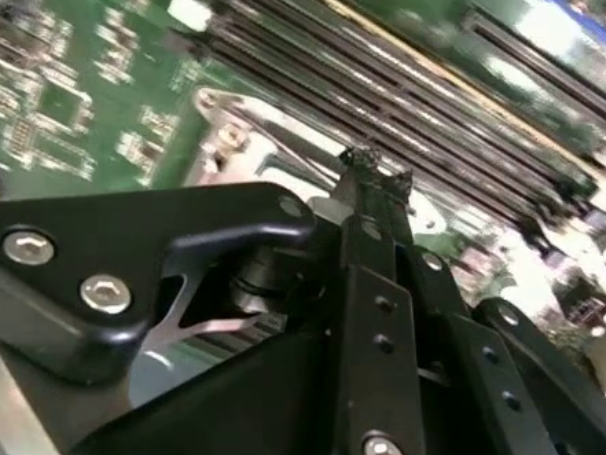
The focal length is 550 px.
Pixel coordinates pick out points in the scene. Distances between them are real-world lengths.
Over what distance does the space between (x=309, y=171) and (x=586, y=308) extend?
0.411ft

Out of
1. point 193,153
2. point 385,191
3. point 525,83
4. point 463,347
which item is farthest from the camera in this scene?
point 193,153

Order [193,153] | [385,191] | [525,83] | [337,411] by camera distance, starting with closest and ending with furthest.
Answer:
[337,411]
[385,191]
[525,83]
[193,153]

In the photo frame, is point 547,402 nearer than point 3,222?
No

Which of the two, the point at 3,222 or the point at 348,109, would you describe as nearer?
the point at 3,222

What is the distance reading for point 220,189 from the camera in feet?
0.354

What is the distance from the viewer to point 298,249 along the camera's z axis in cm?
11.0

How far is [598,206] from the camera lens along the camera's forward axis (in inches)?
7.22

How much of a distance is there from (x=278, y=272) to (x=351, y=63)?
0.094 metres

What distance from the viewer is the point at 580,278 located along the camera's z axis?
217 millimetres

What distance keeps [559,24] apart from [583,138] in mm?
42

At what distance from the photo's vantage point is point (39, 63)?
0.189 meters

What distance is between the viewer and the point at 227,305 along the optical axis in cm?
10.9

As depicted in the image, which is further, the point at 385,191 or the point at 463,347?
the point at 385,191

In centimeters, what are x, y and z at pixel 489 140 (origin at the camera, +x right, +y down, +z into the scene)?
(6.5, -3.0, 18.7)

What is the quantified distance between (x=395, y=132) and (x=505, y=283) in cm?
8.0

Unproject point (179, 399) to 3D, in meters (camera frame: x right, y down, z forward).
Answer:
(-0.015, 0.021, 0.068)

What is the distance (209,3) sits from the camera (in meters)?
0.159

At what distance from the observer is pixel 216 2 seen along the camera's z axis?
0.162m

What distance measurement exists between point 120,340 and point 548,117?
0.164 m

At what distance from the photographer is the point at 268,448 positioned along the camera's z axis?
6.6cm

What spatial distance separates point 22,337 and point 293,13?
0.427 feet

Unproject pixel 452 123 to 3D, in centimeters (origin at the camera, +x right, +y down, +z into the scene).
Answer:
(5.1, -3.5, 18.4)
